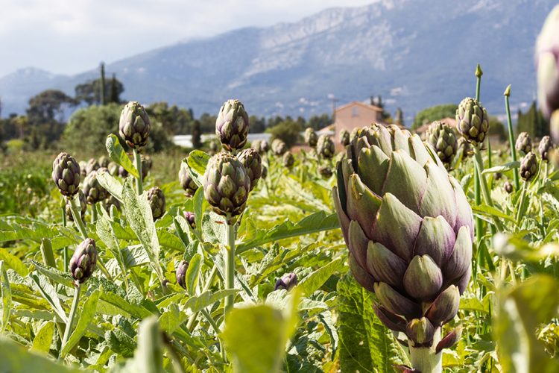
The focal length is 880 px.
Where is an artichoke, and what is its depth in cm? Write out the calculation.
Pixel: (405, 230)
Edges: (376, 124), (440, 346)
Apparent span = sqrt((440 - 376)^2 + (346 - 124)^2) = 231 px
Actual span ≈ 12.3 cm
Depth = focal length * actual span / apparent span = 880 * 12.3 / 231 = 46.9 cm
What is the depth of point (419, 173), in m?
0.468
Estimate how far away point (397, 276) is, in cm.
46.6
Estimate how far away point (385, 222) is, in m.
0.460
